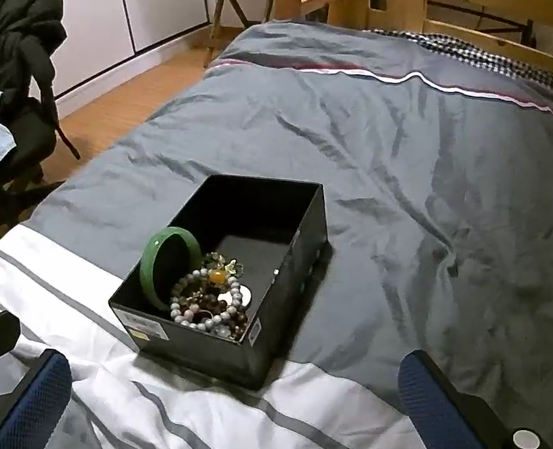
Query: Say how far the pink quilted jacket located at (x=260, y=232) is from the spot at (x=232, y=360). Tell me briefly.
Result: I can't answer that: there isn't a pink quilted jacket in the photo.
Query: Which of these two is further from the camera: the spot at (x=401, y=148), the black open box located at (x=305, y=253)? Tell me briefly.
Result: The spot at (x=401, y=148) is further away.
